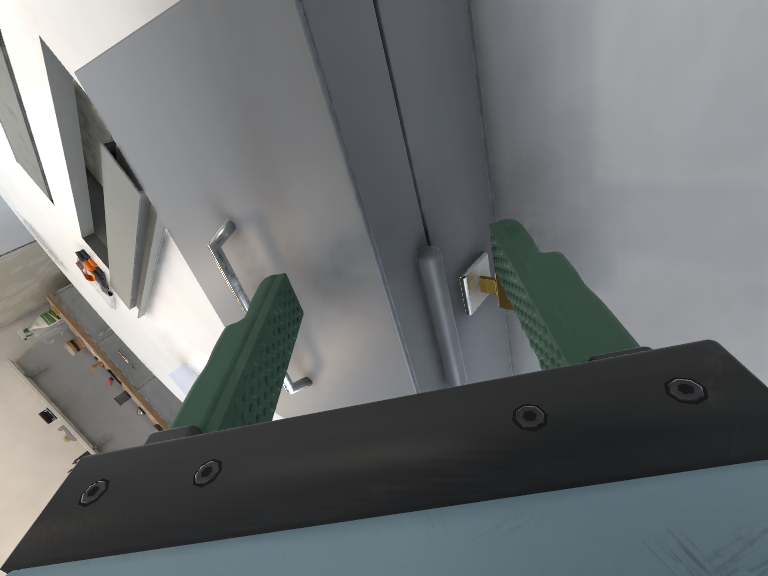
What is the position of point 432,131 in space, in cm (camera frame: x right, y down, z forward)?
(1.7, -5.5, 14.0)

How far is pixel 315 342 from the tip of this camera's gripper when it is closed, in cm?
6.4

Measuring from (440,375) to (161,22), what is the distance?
0.532 ft

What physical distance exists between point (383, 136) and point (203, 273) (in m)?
0.16

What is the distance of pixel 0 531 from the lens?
2881 mm

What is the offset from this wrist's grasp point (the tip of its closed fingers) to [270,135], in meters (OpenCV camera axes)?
(-0.038, -0.042, -0.026)

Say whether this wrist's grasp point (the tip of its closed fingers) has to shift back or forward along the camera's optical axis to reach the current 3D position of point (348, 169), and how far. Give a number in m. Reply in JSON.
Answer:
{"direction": "back", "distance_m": 0.039}

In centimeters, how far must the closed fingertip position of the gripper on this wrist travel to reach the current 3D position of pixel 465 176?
5.0

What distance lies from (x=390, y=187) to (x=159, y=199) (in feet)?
0.50

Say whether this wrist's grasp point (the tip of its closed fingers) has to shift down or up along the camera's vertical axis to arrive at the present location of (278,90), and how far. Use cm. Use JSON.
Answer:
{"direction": "up", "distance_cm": 4.9}

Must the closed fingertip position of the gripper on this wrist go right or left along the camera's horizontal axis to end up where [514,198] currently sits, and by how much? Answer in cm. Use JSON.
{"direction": "right", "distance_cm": 5.6}

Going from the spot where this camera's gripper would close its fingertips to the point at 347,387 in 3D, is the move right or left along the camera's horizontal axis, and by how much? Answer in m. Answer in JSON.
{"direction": "left", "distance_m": 0.021}

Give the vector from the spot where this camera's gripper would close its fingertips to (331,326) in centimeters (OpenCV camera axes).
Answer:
(-2.5, 2.3, 2.2)

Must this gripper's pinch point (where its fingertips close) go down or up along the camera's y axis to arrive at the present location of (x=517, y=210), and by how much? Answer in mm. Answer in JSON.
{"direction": "up", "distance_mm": 28}

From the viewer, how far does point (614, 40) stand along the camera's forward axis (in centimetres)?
12.7

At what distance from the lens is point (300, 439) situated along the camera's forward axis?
6.4 cm

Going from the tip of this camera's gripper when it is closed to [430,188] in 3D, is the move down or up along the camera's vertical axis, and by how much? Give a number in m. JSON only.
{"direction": "up", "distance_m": 0.030}

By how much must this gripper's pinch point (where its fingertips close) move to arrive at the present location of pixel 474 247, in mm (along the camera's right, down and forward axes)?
(38, -11, 25)

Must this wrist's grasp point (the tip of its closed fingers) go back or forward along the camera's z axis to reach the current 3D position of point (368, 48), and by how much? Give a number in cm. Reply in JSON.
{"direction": "back", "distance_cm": 4.1}

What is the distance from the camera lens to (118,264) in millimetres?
679
